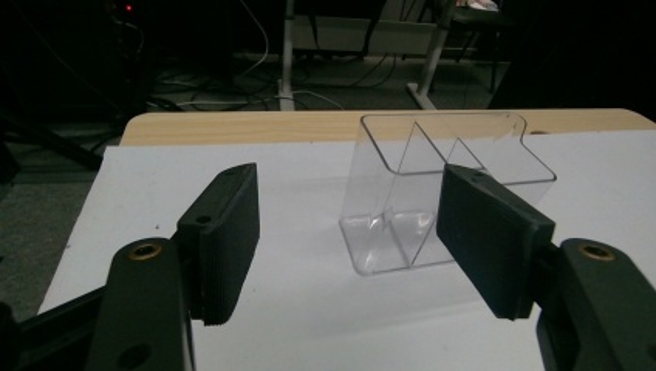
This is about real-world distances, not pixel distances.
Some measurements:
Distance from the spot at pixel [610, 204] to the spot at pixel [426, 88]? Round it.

about 157 cm

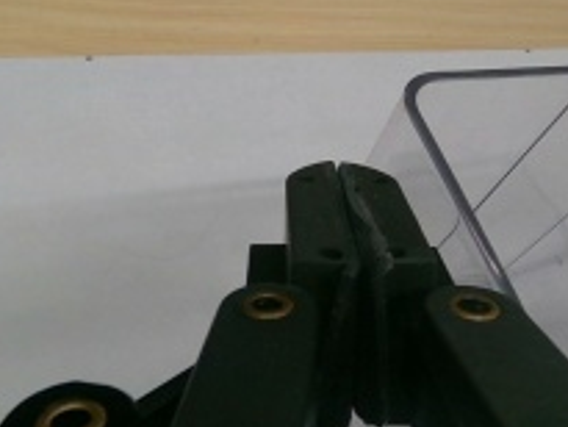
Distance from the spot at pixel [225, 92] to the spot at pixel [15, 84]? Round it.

about 7 cm

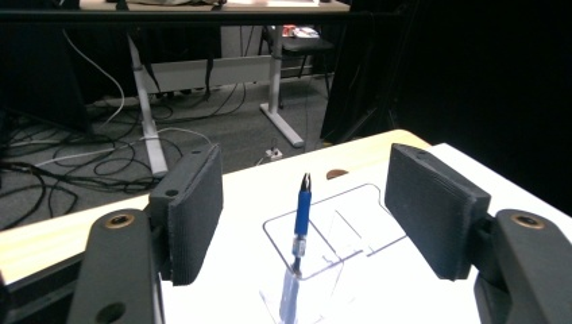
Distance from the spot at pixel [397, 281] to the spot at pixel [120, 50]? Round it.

about 192 cm

